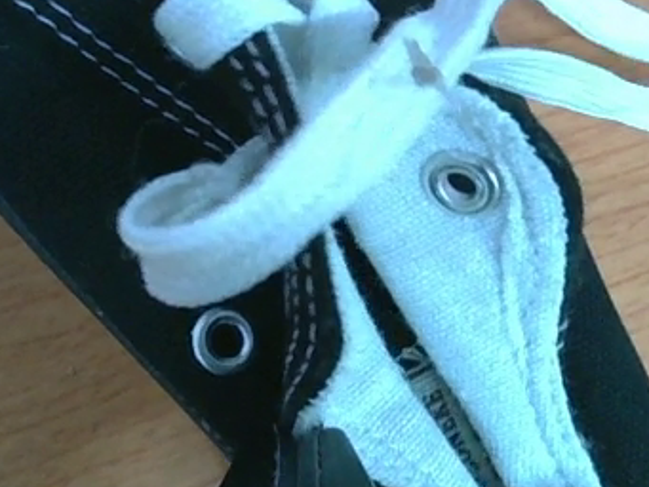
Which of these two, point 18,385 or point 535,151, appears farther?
point 18,385

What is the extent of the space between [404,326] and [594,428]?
3.2 cm

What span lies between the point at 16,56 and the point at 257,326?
4.9 centimetres

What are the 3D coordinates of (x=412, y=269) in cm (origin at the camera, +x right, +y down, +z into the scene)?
(1.1, 0.3, 9.4)

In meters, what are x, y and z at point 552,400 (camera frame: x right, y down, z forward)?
(0.030, 0.020, 0.099)

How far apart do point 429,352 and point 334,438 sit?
0.017m

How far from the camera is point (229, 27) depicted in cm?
7.9

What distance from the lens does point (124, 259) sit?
0.101 meters

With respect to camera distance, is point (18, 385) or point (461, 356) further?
point (18, 385)

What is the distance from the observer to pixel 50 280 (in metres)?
0.120

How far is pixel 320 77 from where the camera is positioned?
0.085m

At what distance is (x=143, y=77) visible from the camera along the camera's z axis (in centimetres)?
9.6

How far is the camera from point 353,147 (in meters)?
0.080

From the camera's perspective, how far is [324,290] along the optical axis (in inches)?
3.60

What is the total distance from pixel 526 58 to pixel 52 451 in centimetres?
10.7

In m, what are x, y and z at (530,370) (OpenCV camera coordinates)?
(0.026, 0.016, 0.098)

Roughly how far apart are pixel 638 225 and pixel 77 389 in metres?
0.113

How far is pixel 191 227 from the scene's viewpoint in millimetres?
77

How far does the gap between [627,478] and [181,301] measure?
7.0cm

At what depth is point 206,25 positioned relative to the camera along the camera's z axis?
0.079 m
